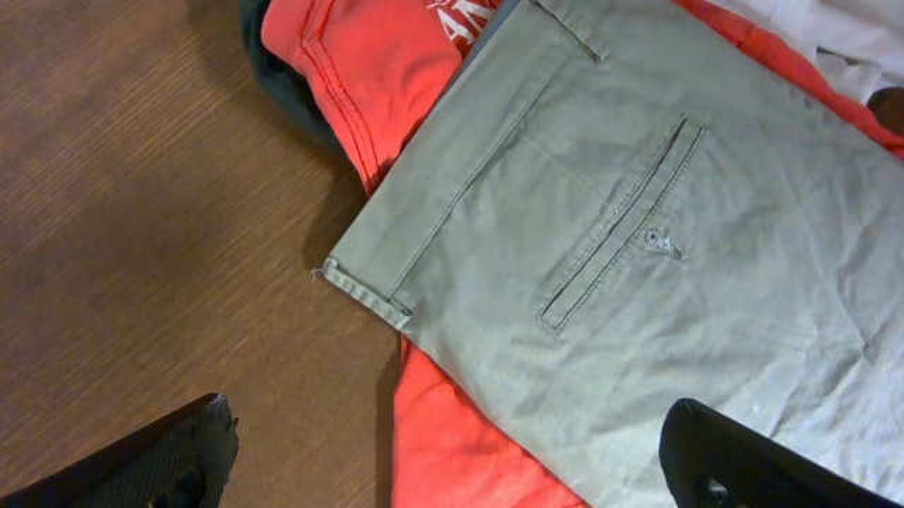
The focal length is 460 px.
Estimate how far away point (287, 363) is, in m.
0.244
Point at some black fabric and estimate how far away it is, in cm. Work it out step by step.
Location: (284, 83)
Opposite edges: (264, 90), (297, 74)
Size in the image = sqrt((297 - 264)^2 + (90 - 74)^2) = 37 px
Actual size ≈ 1.8 cm
Distance from the camera = focal length * actual size / size in the image = 460 * 1.8 / 37 = 22.4 cm
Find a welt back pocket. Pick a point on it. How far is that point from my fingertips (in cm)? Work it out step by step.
Where the fingertips would meet: pixel (446, 420), depth ≈ 9.5 cm
Welt back pocket: pixel (598, 260), depth ≈ 23.7 cm
Ahead = object depth - fingertip depth = 23.7 - 9.5 = 14.2 cm
Right of the fingertips ≈ 7.8 cm
Down from the fingertips ≈ -3.1 cm
Distance = sqrt(ahead^2 + right^2 + down^2) = sqrt(14.2^2 + 7.8^2 + (-3.1)^2) = 16.5 cm
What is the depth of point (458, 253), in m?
0.229
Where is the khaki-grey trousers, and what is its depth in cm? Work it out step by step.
Location: (623, 240)
Opposite edges: (551, 470), (813, 100)
Size in the image = sqrt((813 - 551)^2 + (470 - 100)^2) = 453 px
Actual size ≈ 25.2 cm
Distance from the camera = focal length * actual size / size in the image = 460 * 25.2 / 453 = 25.6 cm
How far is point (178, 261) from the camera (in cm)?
24.3
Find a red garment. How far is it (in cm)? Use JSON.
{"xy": [375, 57], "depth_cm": 21.3}
